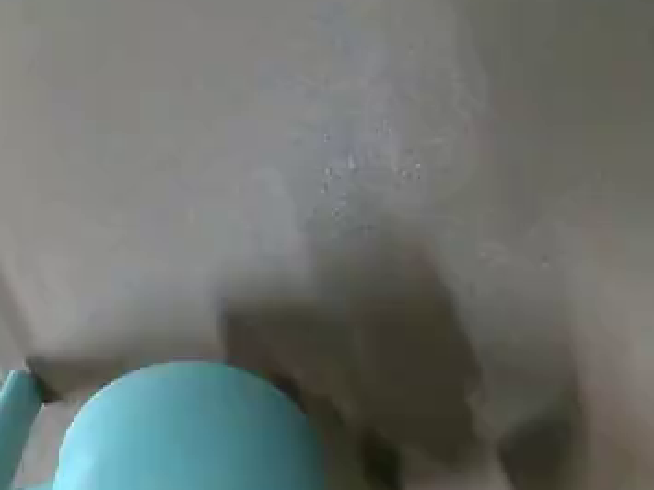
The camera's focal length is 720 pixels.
**Question:** How far is the spot at pixel (291, 227) from me, looking through this camera?
**Answer:** It's 15 centimetres away.

**Question:** So how far away from us is the spot at pixel (115, 140) in this picture?
**Answer:** That's 17 centimetres.

**Question:** Tell me: the spot at pixel (150, 174) or the spot at pixel (577, 396), which is nearer the camera?
**Answer:** The spot at pixel (577, 396), it seems.

**Question:** The spot at pixel (603, 269) vs the spot at pixel (81, 435): is the first one farther from the camera?
**Answer:** no

**Question:** Tell me how far into the scene the spot at pixel (209, 385) sits, measured from the camera.
**Answer:** Close to 16 centimetres.

**Question:** distance the spot at pixel (209, 385) and the spot at pixel (603, 269)
**Answer:** Around 8 centimetres, point to point.

**Question:** I'm wondering how far the spot at pixel (81, 435) is from the spot at pixel (150, 174).
**Answer:** Roughly 6 centimetres.

